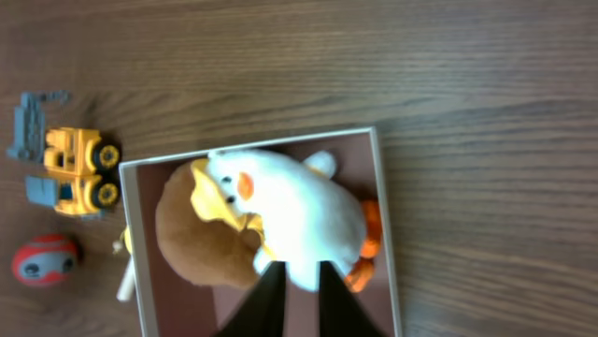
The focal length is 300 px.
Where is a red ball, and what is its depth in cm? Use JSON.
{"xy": [44, 260], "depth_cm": 33.1}
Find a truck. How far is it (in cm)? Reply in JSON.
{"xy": [76, 188], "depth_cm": 30.9}
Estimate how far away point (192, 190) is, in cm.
23.6
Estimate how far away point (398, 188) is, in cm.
25.7
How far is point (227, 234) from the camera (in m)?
0.240
